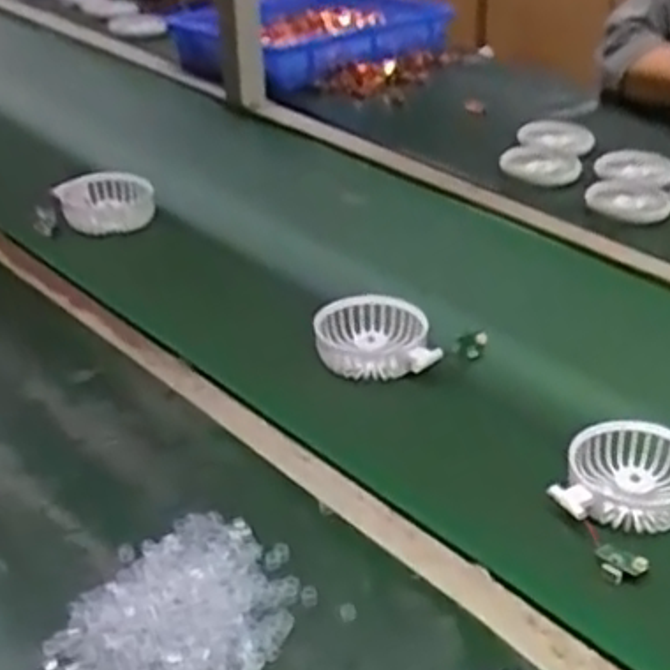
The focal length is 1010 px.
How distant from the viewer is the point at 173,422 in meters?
0.76

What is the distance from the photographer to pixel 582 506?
2.057ft

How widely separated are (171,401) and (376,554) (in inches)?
8.85

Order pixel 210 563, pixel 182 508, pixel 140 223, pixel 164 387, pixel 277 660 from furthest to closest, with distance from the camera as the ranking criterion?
pixel 140 223, pixel 164 387, pixel 182 508, pixel 210 563, pixel 277 660

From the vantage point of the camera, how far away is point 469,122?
4.326 feet

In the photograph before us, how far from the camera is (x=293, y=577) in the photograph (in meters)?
0.59

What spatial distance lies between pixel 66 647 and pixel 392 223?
0.70 meters

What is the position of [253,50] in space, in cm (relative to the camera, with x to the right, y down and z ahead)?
(-9.5, -33.7, 126.3)

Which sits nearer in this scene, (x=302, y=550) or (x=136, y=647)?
(x=136, y=647)

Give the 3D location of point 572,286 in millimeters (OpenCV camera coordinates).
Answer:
(235, -47, 989)

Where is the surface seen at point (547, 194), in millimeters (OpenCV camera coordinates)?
(235, -153, 1114)

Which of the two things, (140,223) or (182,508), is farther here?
(140,223)

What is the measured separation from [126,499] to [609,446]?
0.33 m

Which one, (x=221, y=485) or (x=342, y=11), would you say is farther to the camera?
(x=342, y=11)

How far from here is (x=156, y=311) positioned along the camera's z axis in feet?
3.48

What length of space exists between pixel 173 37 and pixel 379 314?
1.03 meters

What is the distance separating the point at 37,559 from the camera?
63.4cm

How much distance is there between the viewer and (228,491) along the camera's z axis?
0.67 m

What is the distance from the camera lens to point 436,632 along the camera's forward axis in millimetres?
556

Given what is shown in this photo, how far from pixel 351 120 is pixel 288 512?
878 millimetres

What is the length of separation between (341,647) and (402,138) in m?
0.91

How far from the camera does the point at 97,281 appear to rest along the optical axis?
107.7cm

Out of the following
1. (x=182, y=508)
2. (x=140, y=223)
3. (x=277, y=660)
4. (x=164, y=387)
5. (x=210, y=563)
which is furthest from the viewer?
(x=140, y=223)
